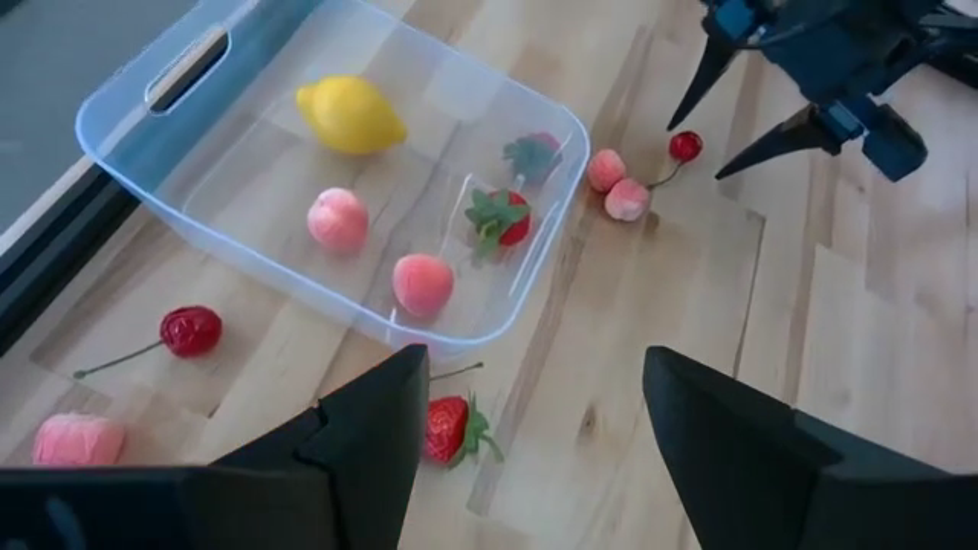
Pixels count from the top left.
Picture-wise, is the cherry up or down from the strawberry seen at <448, 428>?
=> up
Going by the photo, to move the pink fruit seen at <77, 440> to where the yellow lemon is, would you go right or left?
=> right
which way does the strawberry seen at <448, 428> need to move to get to the pink fruit seen at <77, 440>? left or right?
=> left
I'm curious, is the yellow lemon narrower than 0.83 inches?
=> no
For the cherry to end up at the strawberry seen at <448, 428>, does it shift right or left?
=> right
In screen terms, is the pink fruit seen at <77, 440> up or down from the cherry?
=> down
Which way in the image, up or down, should the robot move the pink fruit seen at <77, 440> to put it at the yellow lemon?
=> up
